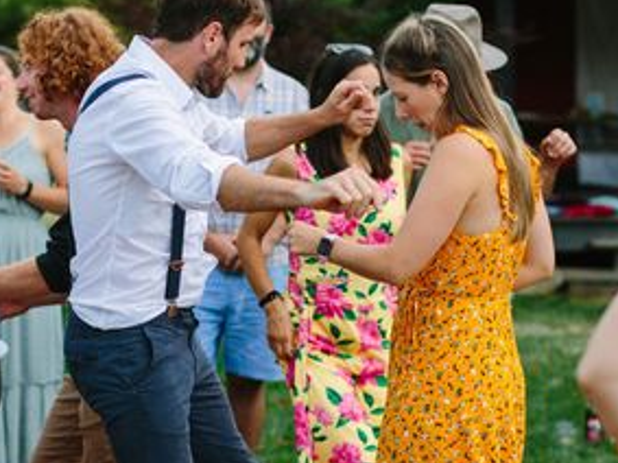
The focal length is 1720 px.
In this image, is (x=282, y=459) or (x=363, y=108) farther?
(x=282, y=459)

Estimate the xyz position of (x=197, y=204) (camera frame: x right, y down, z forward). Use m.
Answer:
(-0.27, -0.06, 4.11)

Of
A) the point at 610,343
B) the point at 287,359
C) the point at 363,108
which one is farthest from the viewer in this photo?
the point at 287,359

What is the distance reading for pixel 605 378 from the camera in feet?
8.71

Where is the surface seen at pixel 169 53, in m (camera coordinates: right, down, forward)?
(-0.36, -0.45, 4.40)

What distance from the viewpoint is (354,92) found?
4221 millimetres

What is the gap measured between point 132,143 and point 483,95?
2.95 feet

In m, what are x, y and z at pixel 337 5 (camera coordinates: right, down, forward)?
(0.27, -2.19, 16.89)

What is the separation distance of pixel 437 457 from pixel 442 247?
0.54 m

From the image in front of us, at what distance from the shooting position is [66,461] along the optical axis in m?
5.37

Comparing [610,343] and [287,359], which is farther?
[287,359]

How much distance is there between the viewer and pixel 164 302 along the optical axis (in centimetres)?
441

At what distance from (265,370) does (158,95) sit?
278 cm

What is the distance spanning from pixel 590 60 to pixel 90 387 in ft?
51.8

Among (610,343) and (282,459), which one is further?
(282,459)

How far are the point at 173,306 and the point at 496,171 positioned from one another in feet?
2.94

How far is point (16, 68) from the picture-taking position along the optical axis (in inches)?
290

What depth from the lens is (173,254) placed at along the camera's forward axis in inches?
174

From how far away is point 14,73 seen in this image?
24.2 feet

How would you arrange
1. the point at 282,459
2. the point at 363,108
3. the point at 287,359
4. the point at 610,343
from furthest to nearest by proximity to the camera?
the point at 282,459
the point at 287,359
the point at 363,108
the point at 610,343

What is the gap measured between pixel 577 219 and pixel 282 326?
11578 mm

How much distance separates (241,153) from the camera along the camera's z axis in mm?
4645

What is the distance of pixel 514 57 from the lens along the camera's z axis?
654 inches
